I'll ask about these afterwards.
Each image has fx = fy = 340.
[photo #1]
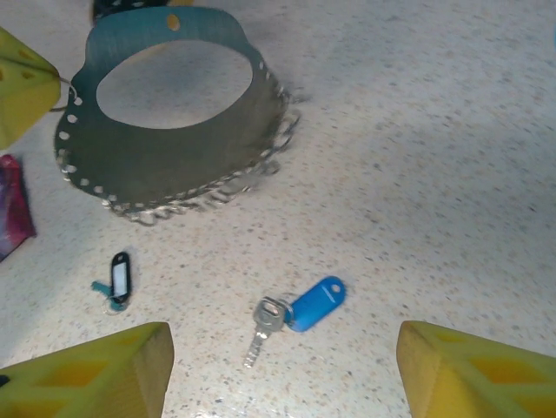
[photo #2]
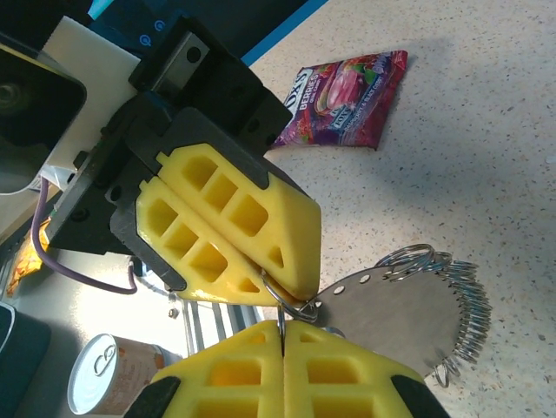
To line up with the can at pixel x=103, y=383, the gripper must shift left.
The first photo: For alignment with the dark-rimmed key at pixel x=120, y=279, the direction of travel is left.
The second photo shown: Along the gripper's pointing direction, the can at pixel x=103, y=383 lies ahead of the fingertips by 0.145 m.
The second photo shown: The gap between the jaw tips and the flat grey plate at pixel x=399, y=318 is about 0.065 m.
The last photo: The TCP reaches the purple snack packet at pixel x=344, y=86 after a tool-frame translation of 0.071 m right, 0.029 m up and 0.344 m forward.
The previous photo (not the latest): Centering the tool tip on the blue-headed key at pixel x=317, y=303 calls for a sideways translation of 0.025 m right.
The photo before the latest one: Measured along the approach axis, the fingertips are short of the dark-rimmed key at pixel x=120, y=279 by 0.186 m.
